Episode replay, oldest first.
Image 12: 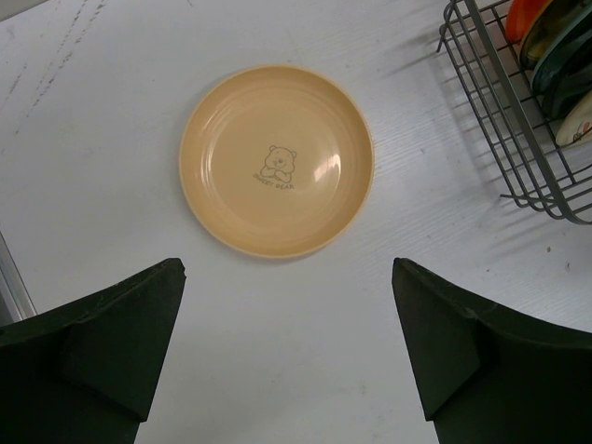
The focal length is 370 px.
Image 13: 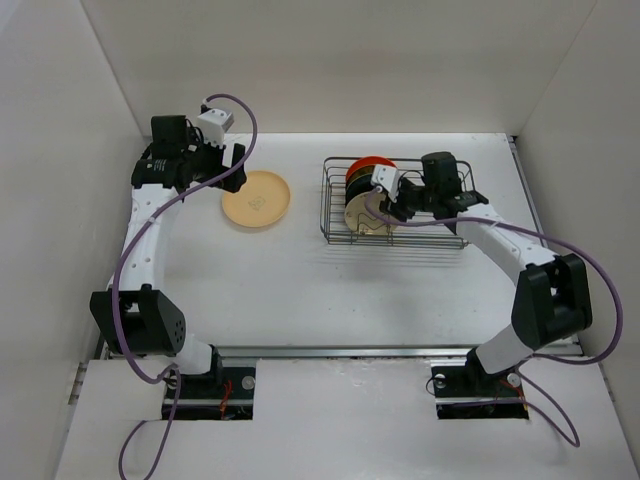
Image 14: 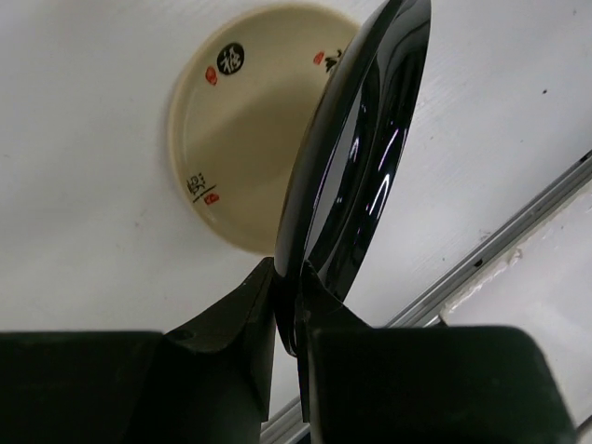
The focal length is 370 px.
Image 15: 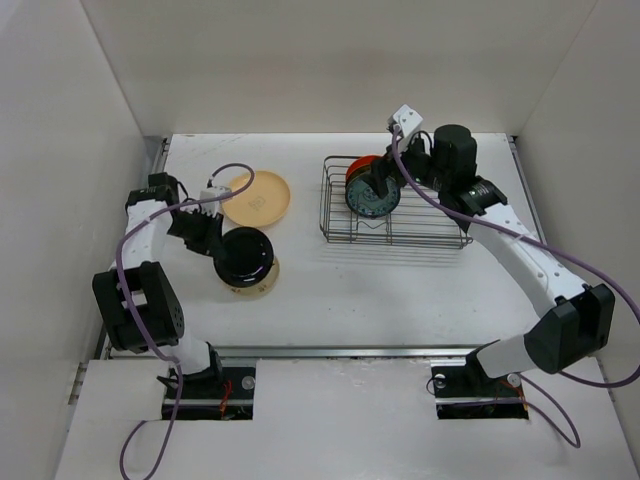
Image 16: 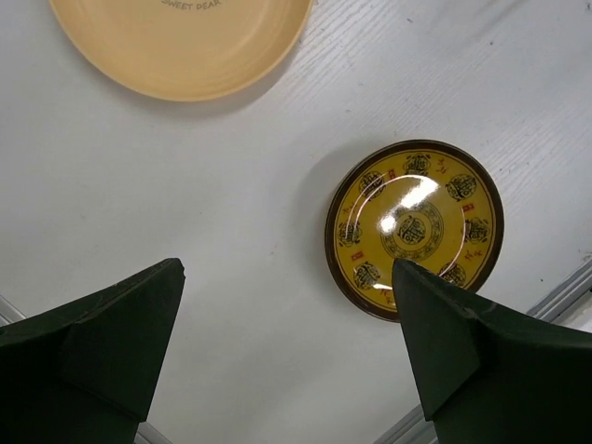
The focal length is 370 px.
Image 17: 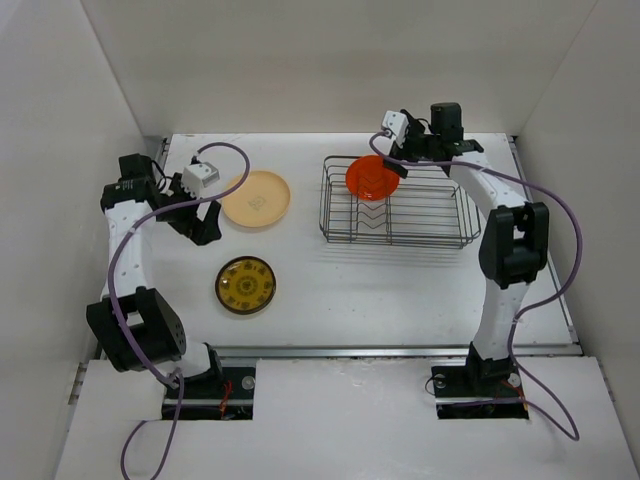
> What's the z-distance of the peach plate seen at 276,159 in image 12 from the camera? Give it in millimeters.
Its depth is about 392 mm.
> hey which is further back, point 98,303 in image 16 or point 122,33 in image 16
It would be point 122,33 in image 16.
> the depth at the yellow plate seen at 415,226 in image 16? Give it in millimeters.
Roughly 306 mm.
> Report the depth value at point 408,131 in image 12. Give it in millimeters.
Somewhere near 396 mm.
